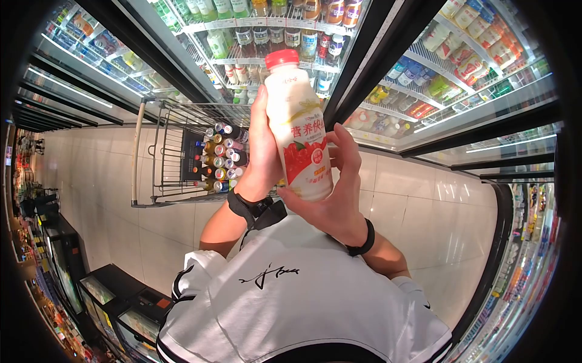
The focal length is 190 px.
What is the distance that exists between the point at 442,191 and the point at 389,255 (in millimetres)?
3968

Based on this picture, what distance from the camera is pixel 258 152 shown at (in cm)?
22.9

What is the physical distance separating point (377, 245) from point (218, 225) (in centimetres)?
30.4

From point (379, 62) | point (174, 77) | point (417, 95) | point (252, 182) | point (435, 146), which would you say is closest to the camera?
point (252, 182)

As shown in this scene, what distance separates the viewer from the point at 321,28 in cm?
45.9

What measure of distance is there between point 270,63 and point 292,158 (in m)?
0.119

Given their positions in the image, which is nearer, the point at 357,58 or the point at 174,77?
the point at 357,58

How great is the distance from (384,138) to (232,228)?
1.165 m

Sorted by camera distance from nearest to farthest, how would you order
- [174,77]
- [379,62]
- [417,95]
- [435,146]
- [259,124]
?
[259,124] < [379,62] < [174,77] < [417,95] < [435,146]

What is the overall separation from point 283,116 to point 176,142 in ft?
2.585

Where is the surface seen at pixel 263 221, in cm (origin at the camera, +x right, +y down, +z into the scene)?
(-3.8, 7.9, 30.8)

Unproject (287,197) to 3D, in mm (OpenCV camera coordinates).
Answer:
(3, 29, 236)

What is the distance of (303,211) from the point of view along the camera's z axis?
0.752 feet

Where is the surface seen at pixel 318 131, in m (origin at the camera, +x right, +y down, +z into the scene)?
(0.039, -0.052, 0.214)

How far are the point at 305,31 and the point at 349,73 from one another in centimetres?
28.1

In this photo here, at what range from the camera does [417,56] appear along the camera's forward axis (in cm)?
45.5

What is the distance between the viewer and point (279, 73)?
0.625ft

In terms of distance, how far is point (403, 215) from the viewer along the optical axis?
4.719ft

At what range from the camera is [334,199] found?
22.0 cm

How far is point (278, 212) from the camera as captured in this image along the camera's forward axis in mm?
291

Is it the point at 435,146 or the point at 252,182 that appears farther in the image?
the point at 435,146

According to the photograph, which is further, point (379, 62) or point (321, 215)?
point (379, 62)

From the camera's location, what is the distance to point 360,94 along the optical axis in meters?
0.534
